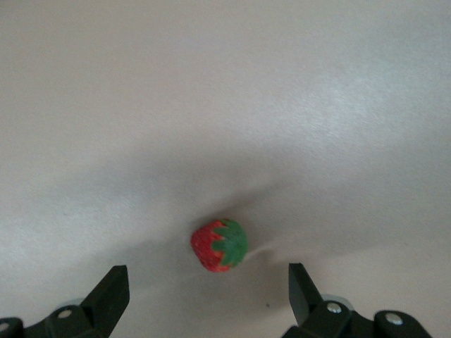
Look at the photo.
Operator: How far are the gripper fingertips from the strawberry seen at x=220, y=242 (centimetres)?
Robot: 1.9 cm.
